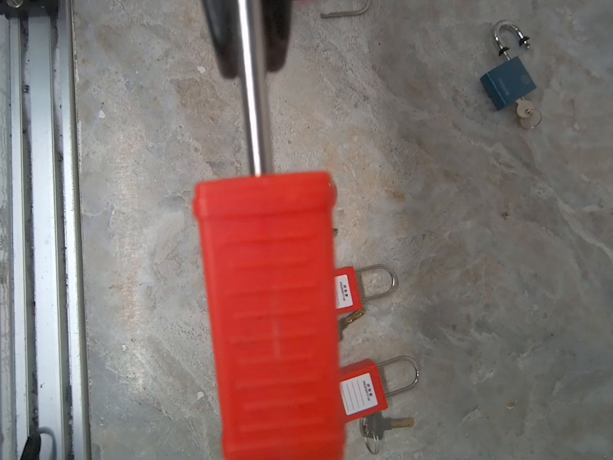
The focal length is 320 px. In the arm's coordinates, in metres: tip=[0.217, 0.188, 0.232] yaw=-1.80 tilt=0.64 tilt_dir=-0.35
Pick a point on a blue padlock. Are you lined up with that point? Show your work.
Blue padlock: pixel (507, 82)
Where the gripper would land if it went straight down: (245, 326)
Offset right in the image ≈ 0.274 m
Offset up in the image ≈ 0.234 m
Image right, in the arm's axes = (cos(yaw), sin(yaw)) = (cos(-1.80), sin(-1.80)) = (-0.227, -0.974)
Image up, in the arm's axes = (-sin(yaw), cos(yaw)) = (0.974, -0.227)
Move = offset right × image right + offset up × image up = 0.274 × (-0.227, -0.974) + 0.234 × (0.974, -0.227) = (0.166, -0.320) m
New position = tip + move = (0.217, 0.188) + (0.166, -0.320) = (0.383, -0.132) m
Distance to move = √(0.166² + (-0.320)²) = 0.360 m
Lined up (within 0.02 m)? 0.360 ≥ 0.02, so no
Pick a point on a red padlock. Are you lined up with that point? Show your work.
Red padlock: pixel (364, 393)
Where the gripper would land if it went straight down: (245, 326)
Offset right in the image ≈ 0.108 m
Offset up in the image ≈ -0.055 m
Image right, in the arm's axes = (cos(yaw), sin(yaw)) = (cos(-1.80), sin(-1.80)) = (-0.227, -0.974)
Image up, in the arm's axes = (-sin(yaw), cos(yaw)) = (0.974, -0.227)
Move = offset right × image right + offset up × image up = 0.108 × (-0.227, -0.974) + (-0.055) × (0.974, -0.227) = (-0.078, -0.093) m
New position = tip + move = (0.217, 0.188) + (-0.078, -0.093) = (0.139, 0.095) m
Distance to move = √((-0.078)² + (-0.093)²) = 0.121 m
Lined up (within 0.02 m)? 0.121 ≥ 0.02, so no
